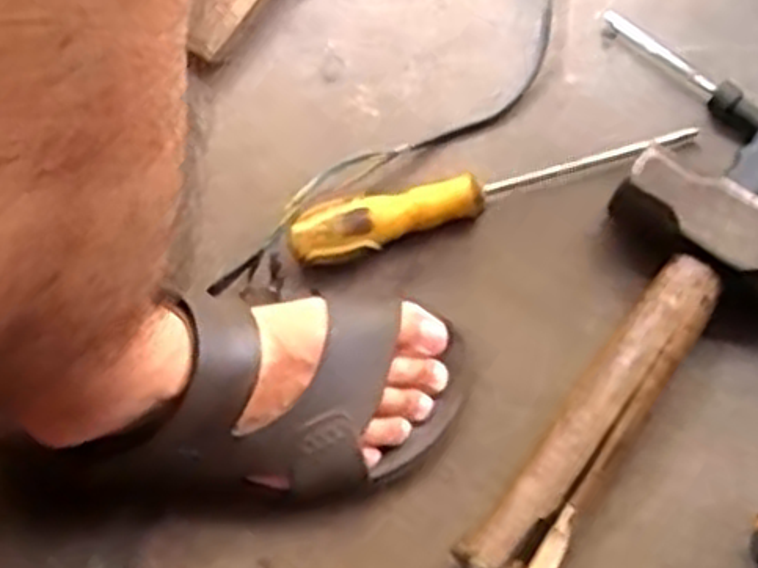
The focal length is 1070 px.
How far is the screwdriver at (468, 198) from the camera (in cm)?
61.5
